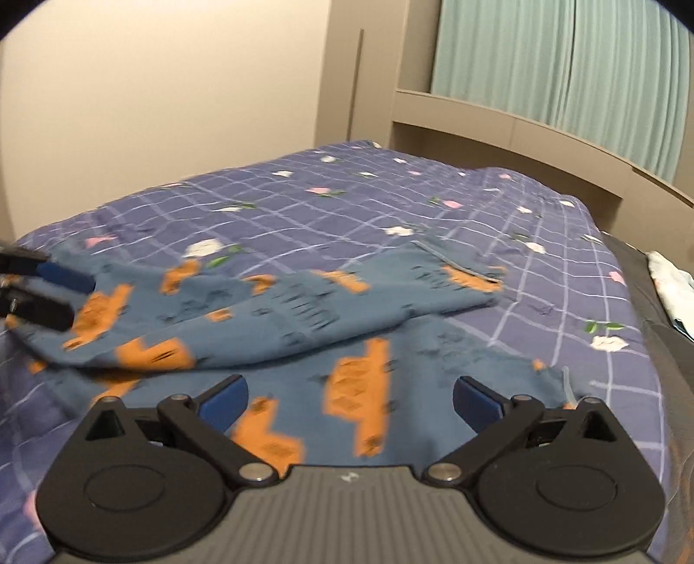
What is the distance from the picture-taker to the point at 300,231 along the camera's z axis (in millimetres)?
456

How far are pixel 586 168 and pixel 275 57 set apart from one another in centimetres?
178.0

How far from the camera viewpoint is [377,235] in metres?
0.474

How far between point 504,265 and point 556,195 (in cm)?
75.3

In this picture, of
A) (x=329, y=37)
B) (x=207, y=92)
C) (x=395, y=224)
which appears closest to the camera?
(x=395, y=224)

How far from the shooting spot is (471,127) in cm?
145.4

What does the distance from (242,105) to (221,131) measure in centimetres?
19.3

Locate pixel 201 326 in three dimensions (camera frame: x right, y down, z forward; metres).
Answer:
(-0.110, 0.019, 0.218)

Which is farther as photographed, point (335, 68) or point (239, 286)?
point (335, 68)

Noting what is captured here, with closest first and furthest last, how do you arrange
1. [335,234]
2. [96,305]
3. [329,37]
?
1. [96,305]
2. [335,234]
3. [329,37]

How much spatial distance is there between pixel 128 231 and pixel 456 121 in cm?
165.3

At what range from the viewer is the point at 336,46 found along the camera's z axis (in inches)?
61.94

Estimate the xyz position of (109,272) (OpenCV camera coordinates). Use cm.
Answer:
(-25.5, -3.0, 26.7)

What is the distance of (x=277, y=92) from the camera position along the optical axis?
1553 millimetres

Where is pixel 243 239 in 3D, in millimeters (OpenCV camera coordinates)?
(-147, -83, 413)

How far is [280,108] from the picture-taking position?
163.0 centimetres

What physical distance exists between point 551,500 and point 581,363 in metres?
0.300

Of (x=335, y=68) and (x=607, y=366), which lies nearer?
(x=607, y=366)

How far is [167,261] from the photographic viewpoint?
1.142ft

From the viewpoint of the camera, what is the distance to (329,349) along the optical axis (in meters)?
0.238

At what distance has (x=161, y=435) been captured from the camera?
0.073 metres

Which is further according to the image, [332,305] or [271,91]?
[271,91]

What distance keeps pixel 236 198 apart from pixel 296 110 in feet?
5.114
